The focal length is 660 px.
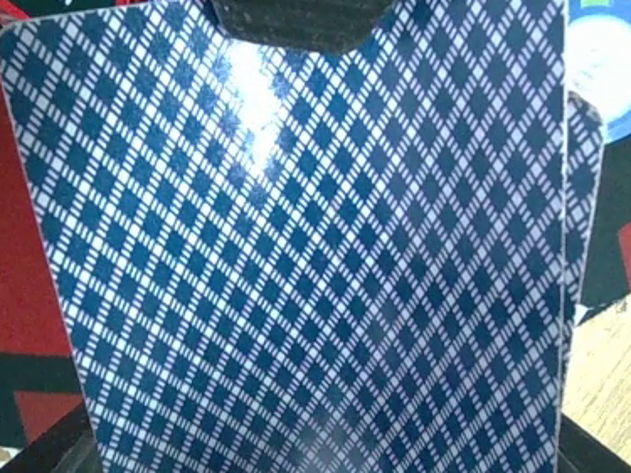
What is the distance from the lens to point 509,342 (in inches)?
2.83

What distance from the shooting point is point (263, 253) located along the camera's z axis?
7.3cm

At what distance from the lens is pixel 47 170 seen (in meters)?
0.066

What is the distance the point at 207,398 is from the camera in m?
0.078

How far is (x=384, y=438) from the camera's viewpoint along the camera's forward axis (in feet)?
0.264

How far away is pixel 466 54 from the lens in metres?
0.065

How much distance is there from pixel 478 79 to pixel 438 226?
1.6cm

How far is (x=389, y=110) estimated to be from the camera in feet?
0.223

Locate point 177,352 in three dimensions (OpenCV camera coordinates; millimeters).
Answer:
(-16, 13, 75)

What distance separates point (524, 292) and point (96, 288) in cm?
4.5

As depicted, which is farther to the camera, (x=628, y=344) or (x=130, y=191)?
(x=628, y=344)

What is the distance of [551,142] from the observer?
65mm

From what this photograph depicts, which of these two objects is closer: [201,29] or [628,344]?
[201,29]

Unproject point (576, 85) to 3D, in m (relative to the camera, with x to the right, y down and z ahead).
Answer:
(0.068, -0.039, 0.169)

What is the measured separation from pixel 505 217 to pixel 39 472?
5.5 cm

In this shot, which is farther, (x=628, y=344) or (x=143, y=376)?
(x=628, y=344)

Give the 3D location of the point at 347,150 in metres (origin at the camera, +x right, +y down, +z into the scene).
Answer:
(0.003, -0.009, 0.070)

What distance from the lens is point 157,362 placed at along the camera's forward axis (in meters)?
0.075

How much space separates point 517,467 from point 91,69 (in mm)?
63

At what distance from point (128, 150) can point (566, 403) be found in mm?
163
